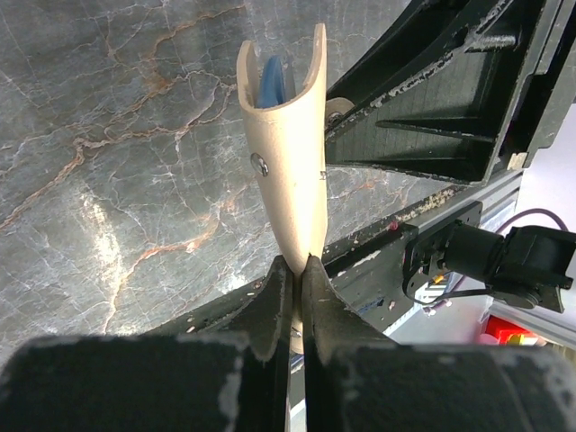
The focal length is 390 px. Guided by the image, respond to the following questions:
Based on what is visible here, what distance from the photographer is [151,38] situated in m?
0.184

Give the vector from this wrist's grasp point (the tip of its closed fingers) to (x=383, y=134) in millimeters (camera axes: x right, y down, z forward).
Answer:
(39, -56, 25)

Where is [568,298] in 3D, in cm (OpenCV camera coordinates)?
(27.9, 8.2, 37.2)

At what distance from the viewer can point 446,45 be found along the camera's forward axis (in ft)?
0.465

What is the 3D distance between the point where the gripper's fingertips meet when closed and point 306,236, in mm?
20

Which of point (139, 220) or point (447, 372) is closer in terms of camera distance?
point (447, 372)

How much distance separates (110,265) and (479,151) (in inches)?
7.33

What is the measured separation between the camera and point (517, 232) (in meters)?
0.427

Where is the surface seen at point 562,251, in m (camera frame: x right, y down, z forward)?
(0.284, 0.037, 0.389)

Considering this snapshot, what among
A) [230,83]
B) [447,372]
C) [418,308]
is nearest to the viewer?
[447,372]

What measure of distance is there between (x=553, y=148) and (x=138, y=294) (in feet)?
2.303

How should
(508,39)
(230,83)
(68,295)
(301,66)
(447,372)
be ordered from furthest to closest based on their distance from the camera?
(301,66), (230,83), (68,295), (508,39), (447,372)

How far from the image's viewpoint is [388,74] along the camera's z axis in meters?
0.177

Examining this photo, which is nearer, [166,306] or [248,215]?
[166,306]

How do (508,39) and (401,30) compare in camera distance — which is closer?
(508,39)

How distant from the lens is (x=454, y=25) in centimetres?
14.1

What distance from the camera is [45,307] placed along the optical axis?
0.185 metres

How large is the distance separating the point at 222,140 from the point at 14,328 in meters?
0.136

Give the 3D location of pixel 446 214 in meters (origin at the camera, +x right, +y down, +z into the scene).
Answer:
(0.205, -0.002, 0.493)

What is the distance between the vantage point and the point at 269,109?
112mm

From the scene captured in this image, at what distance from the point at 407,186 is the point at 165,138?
0.269m

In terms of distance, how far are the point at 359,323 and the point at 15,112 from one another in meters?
0.157

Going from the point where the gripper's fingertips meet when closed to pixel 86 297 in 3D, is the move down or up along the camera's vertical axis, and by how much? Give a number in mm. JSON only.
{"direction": "down", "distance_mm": 22}

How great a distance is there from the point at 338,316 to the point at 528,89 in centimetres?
13.2

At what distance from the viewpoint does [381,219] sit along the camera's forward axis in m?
0.377

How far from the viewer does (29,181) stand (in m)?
0.167

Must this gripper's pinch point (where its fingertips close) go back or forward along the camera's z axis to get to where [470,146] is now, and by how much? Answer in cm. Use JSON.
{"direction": "forward", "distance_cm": 2.5}
